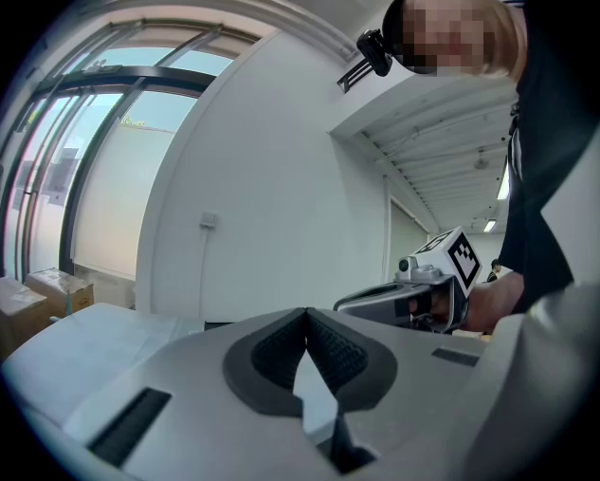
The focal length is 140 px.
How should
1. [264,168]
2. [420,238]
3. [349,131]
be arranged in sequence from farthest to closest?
[420,238] > [349,131] > [264,168]

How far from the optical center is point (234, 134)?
0.826 m

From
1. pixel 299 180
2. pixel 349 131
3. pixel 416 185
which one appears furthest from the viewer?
pixel 416 185

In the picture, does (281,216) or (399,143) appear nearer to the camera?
(281,216)

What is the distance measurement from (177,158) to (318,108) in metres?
1.471

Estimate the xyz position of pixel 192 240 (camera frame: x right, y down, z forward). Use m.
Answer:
(-0.611, 0.001, 0.710)

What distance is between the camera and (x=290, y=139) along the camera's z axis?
1.053 m

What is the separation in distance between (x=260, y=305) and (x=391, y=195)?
2.359m

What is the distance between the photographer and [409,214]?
2512mm

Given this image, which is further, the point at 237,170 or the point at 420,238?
the point at 420,238

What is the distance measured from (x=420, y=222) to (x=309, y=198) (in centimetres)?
332.2

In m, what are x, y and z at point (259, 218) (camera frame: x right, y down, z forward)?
(-0.268, -0.144, 0.916)

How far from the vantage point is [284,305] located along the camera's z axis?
98.3cm

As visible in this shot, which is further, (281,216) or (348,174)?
(348,174)

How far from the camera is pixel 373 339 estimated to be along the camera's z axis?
6.1cm

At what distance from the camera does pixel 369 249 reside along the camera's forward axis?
1527 mm

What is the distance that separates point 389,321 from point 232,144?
1159mm

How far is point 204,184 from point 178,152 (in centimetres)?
28.0

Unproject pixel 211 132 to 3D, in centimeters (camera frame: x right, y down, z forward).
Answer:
(-60.1, -73.5, 74.6)

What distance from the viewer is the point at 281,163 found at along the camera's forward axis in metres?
1.010

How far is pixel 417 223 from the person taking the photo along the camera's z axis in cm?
283.1

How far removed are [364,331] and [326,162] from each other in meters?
1.431

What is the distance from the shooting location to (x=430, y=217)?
2764 mm
